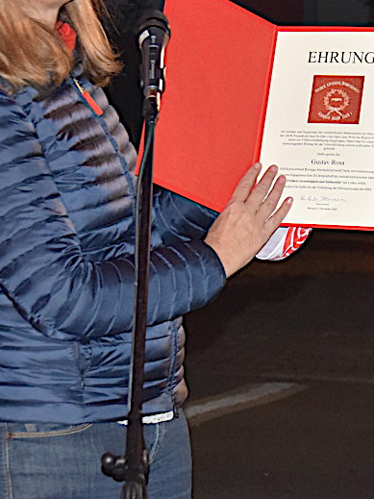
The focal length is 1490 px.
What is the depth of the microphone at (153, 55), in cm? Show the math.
Edges: (155, 12), (145, 106)
True span across the line of sight ≈ 17.0 cm
Apparent span = √((155 − 145)² + (106 − 12)²) = 95 px
Depth = focal length × true span / apparent span = 1490 × 17.0 / 95 = 266.6 cm
